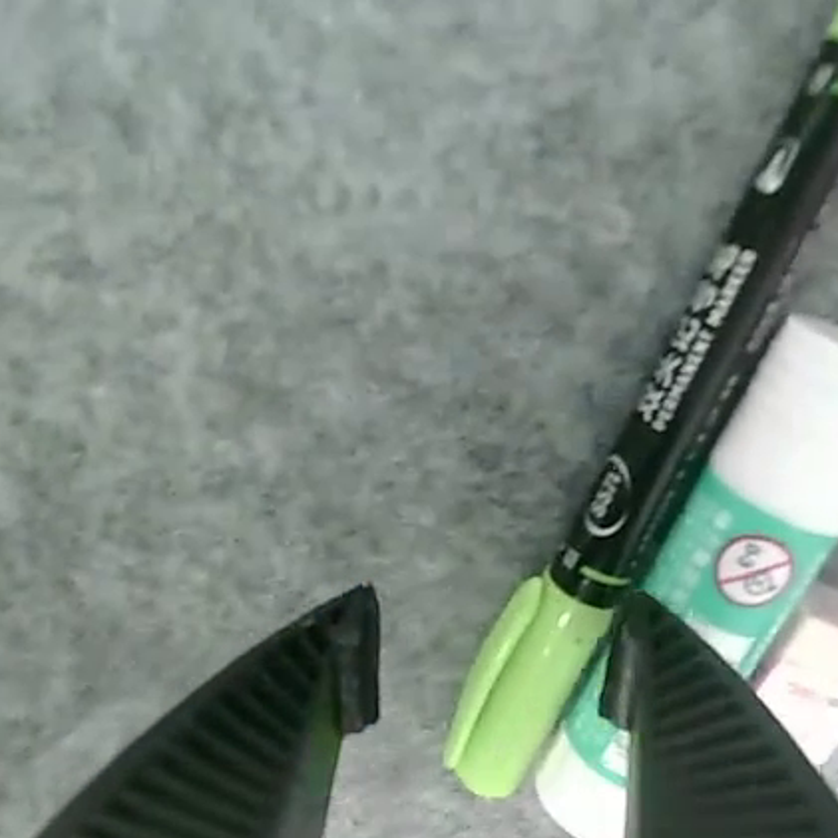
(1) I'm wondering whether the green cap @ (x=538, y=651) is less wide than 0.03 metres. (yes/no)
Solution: yes
